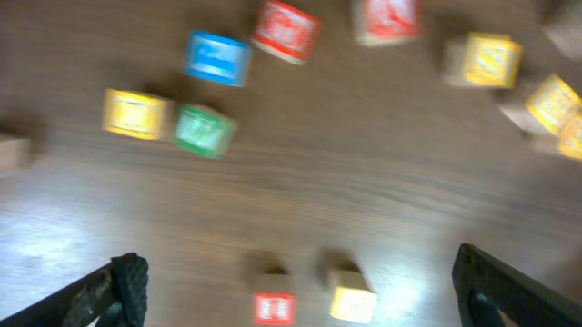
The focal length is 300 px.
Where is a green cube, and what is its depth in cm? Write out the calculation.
Position in the image: (202, 129)
Edges: (192, 152), (211, 109)
Apparent span = sqrt((211 - 192)^2 + (152 - 109)^2) = 47 px
Actual span ≈ 3.5 cm
Distance = focal length * actual span / apparent span = 300 * 3.5 / 47 = 22.3 cm
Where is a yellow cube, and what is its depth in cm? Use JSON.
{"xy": [135, 114], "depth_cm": 21.2}
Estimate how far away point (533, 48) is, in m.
0.236
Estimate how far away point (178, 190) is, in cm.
25.6
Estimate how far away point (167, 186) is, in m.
0.255
